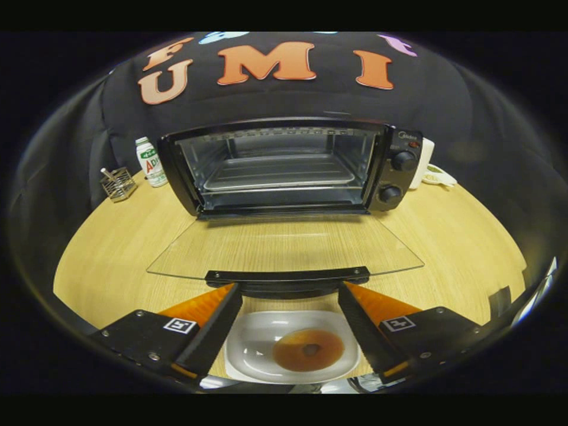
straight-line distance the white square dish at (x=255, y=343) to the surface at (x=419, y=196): 0.500 metres.
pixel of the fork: Not visible.
